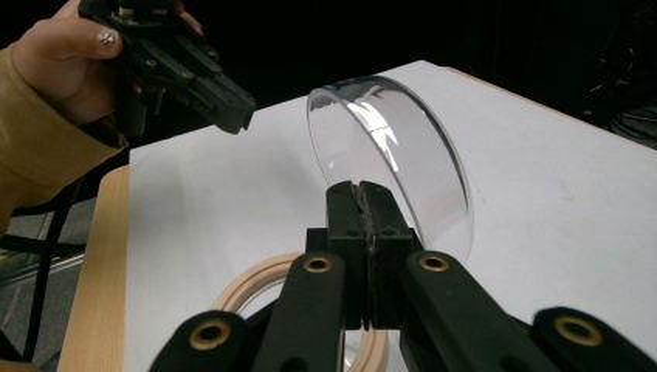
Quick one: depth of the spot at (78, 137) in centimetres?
It's about 29.2 cm away.
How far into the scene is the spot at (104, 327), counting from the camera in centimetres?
Close to 25.9 cm.
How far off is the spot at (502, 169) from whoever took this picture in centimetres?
It's roughly 34.0 cm from the lens.
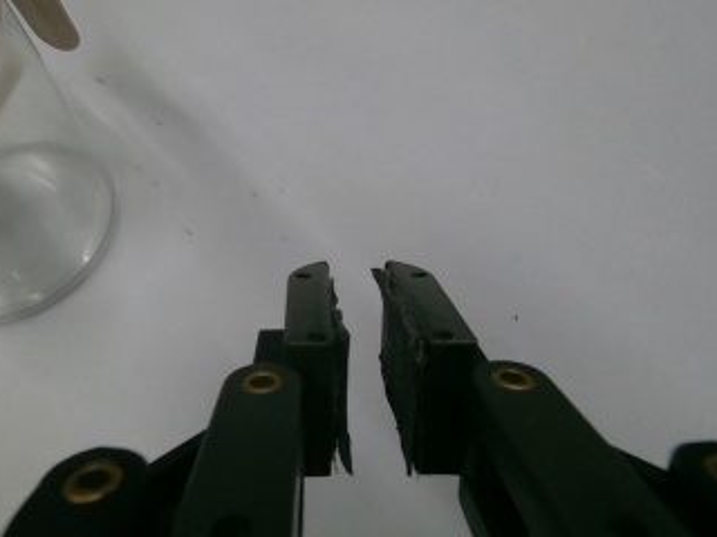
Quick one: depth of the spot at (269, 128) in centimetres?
It's about 18.9 cm away.
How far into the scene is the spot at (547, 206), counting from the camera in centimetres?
Close to 18.5 cm.
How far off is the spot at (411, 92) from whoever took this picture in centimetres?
It's roughly 20.4 cm from the lens.
